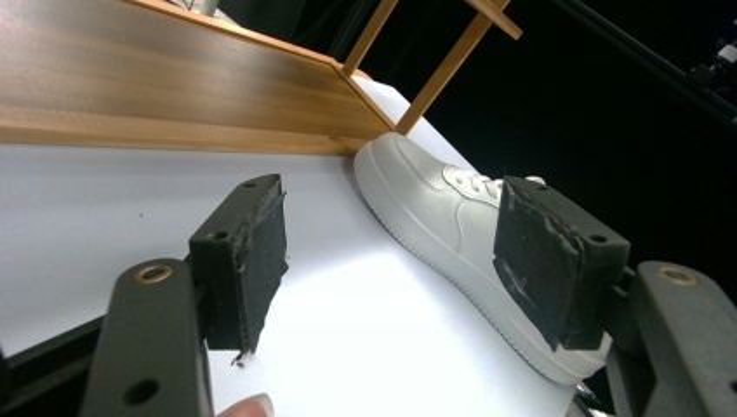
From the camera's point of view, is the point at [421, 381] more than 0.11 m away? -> Yes
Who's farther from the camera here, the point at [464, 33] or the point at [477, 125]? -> point at [477, 125]
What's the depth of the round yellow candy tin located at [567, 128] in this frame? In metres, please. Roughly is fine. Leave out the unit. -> Not in view
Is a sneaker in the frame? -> Yes
